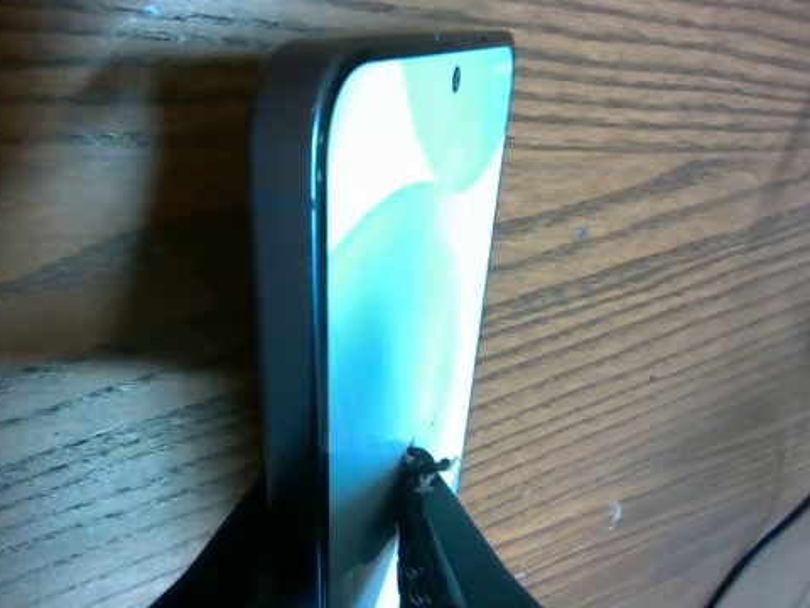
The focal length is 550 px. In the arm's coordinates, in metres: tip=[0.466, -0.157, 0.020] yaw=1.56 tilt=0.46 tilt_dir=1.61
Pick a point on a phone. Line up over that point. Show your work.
Phone: pixel (380, 124)
Where the gripper would land: (321, 499)
Offset right in the image ≈ 0.004 m
Offset up in the image ≈ 0.063 m
Image right, in the arm's axes = (cos(yaw), sin(yaw)) = (cos(1.56), sin(1.56)) = (0.011, 1.000)
Image up, in the arm's axes = (-sin(yaw), cos(yaw)) = (-1.000, 0.011)
Move = offset right × image right + offset up × image up = 0.004 × (0.011, 1.000) + 0.063 × (-1.000, 0.011) = (-0.063, 0.005) m
Target = tip + move = (0.466, -0.157) + (-0.063, 0.005) = (0.403, -0.152) m
Length of the move = √((-0.063)² + 0.005²) = 0.063 m
Lined up already (within 0.02 m)? 0.063 ≥ 0.02, so no
